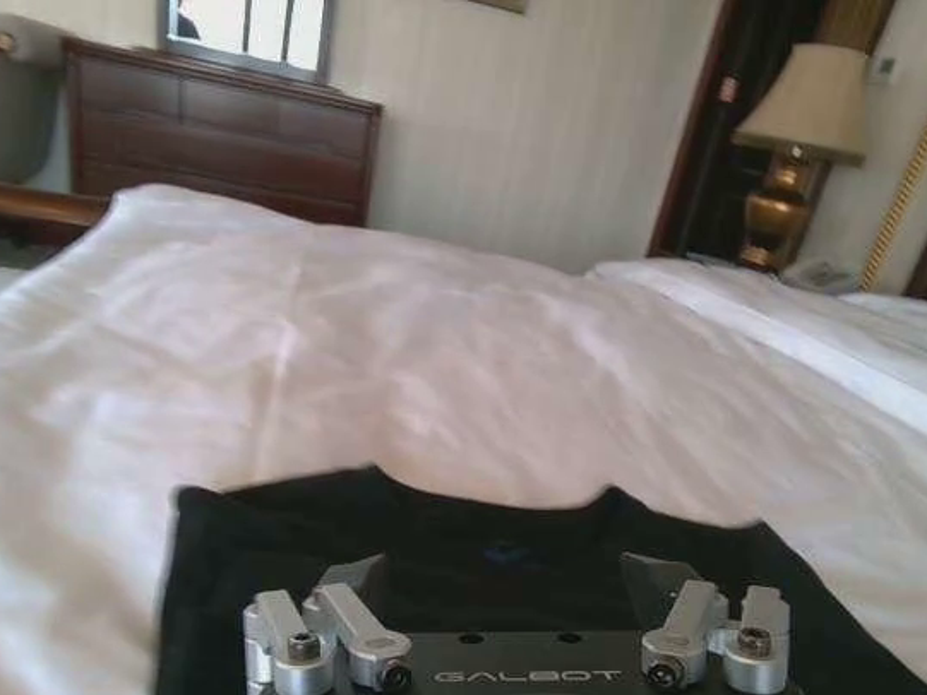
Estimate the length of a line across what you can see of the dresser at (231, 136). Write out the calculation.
Physical size ~ 113.4 cm
Opposite edges: (70, 115), (373, 156)
Size in the image = sqrt((373 - 70)**2 + (156 - 115)**2) = 306 px
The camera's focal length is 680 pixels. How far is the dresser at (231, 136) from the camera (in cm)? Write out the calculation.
Depth = focal length * physical size / size in the image = 680 * 113.4 / 306 = 252.0 cm
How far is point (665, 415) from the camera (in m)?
0.716
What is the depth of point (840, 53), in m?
2.080
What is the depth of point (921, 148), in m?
2.086
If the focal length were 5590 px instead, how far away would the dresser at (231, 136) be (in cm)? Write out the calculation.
Depth = focal length * physical size / size in the image = 5590 * 113.4 / 306 = 2071.6 cm
